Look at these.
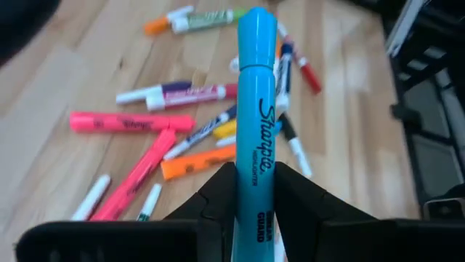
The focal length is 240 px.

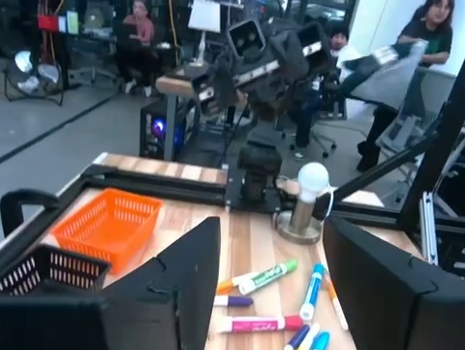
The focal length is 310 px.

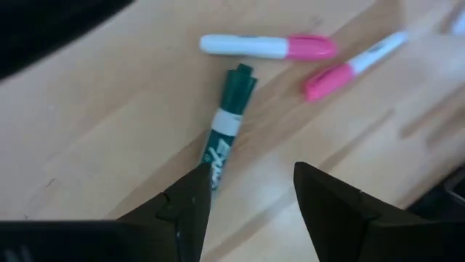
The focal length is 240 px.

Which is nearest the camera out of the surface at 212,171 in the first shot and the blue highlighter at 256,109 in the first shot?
blue highlighter at 256,109 in the first shot
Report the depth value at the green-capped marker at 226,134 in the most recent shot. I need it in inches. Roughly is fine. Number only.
5
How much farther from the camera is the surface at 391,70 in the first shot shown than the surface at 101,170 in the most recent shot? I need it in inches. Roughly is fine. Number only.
12
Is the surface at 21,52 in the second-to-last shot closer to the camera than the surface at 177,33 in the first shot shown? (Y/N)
N
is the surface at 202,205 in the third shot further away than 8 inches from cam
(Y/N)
N
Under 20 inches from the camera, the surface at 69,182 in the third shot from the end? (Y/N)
Y
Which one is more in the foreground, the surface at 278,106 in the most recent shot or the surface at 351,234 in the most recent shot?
surface at 351,234 in the most recent shot
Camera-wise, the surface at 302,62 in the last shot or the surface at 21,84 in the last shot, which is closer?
surface at 21,84 in the last shot
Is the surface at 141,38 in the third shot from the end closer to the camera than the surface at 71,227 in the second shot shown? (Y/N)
Y
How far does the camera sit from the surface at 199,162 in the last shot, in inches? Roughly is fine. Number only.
6
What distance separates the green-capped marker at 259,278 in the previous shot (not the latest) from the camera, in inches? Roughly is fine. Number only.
19
